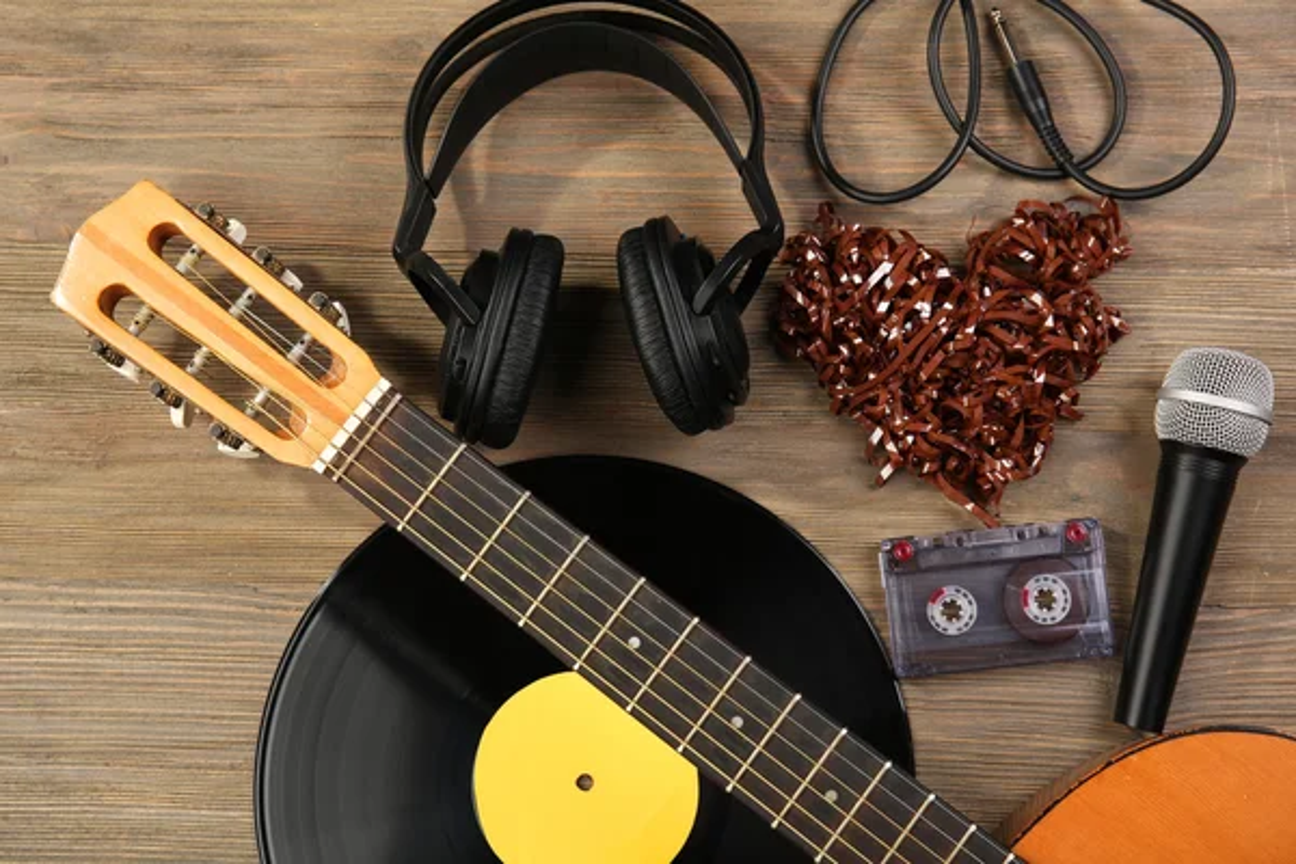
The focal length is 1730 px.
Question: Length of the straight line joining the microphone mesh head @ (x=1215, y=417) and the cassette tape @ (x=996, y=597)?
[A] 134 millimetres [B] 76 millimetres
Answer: A

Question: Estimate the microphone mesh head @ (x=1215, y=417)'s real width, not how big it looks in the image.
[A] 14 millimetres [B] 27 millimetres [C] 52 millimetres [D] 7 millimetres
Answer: C

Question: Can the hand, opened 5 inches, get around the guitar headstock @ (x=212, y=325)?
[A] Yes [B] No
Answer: A

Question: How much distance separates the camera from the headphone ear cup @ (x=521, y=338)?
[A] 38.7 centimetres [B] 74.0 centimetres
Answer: B

